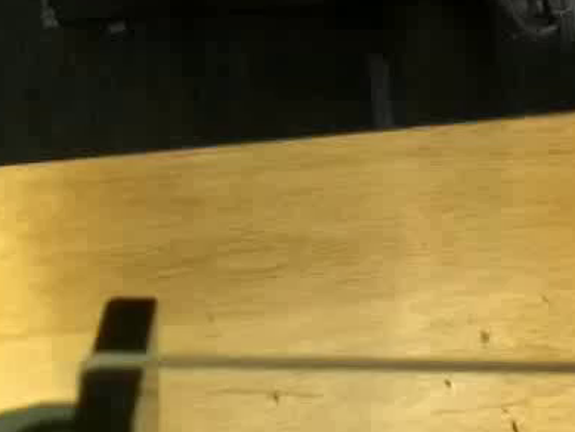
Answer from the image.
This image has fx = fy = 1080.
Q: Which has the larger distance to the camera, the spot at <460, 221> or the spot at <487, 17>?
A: spot at <487, 17>
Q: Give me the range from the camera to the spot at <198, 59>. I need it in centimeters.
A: 116.4
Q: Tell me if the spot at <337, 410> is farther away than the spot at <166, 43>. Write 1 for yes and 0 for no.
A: 0
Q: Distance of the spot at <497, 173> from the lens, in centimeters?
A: 41.3
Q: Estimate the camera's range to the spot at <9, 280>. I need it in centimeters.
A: 41.4
